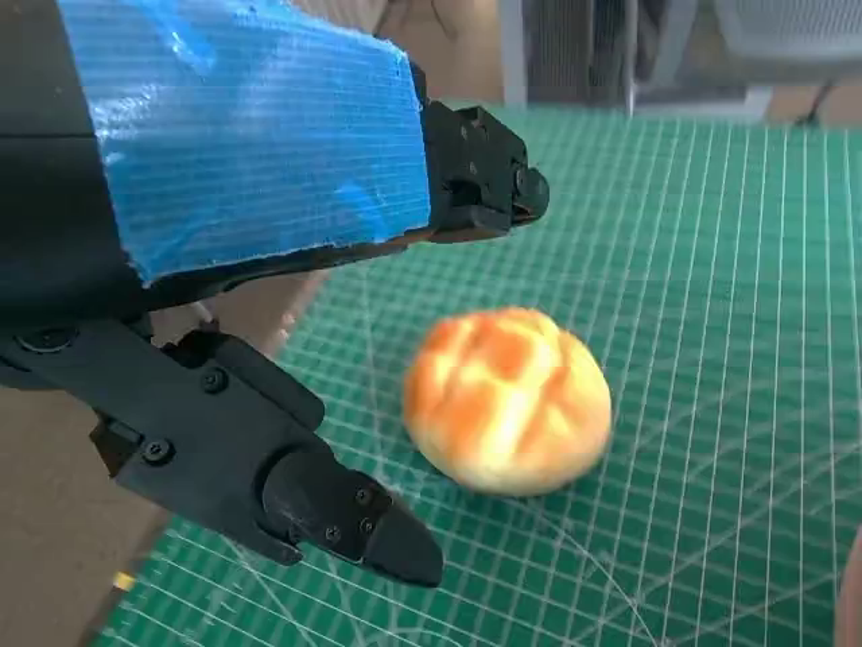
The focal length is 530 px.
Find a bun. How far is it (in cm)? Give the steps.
Pixel: (505, 399)
Endpoints: (403, 401), (610, 401)
Span in pixels = 610 - 403 = 207 px
Actual span: about 7.4 cm
Depth = focal length * actual span / span in pixels = 530 * 7.4 / 207 = 18.9 cm
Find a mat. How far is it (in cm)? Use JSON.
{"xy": [727, 270], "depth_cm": 25.8}
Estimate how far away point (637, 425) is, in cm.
21.8
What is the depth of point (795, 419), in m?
0.209
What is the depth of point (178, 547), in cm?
21.9
